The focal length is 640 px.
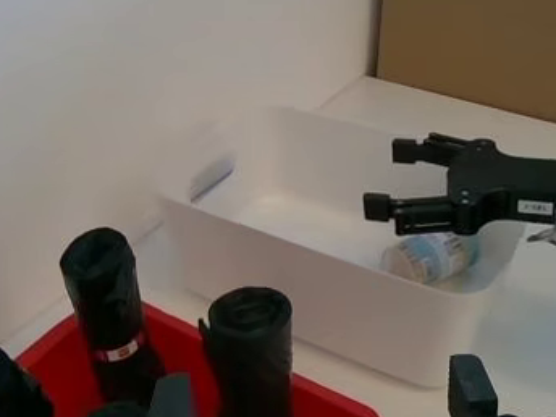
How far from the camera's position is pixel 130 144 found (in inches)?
24.34

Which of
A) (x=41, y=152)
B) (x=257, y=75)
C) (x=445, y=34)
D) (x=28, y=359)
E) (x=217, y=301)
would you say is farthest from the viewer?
(x=445, y=34)

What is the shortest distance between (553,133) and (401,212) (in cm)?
53.7

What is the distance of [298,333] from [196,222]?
12.8cm

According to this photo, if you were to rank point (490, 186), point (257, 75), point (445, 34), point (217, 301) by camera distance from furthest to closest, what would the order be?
point (445, 34)
point (257, 75)
point (490, 186)
point (217, 301)

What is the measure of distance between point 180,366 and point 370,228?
269 millimetres

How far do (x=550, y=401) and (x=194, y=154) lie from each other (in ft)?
1.22

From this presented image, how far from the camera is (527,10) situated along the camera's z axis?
2.719ft

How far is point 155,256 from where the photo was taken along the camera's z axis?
0.66 m

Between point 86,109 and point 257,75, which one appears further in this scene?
point 257,75

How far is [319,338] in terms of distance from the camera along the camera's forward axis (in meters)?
0.54

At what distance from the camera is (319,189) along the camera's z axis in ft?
2.25

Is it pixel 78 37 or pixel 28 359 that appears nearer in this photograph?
pixel 28 359

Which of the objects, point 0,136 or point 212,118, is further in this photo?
point 212,118

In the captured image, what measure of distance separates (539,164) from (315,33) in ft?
1.60

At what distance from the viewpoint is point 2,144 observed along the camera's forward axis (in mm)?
496

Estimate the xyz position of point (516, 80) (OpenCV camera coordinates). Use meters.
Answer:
(0.337, -0.182, 0.882)

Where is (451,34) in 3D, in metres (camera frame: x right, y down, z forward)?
(0.251, -0.252, 0.904)

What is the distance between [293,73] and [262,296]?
0.52m

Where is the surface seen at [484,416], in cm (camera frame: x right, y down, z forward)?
(5.4, 5.4, 16.7)

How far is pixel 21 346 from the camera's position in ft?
1.86

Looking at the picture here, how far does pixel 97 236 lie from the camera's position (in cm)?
41.6

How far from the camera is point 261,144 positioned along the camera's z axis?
26.63 inches
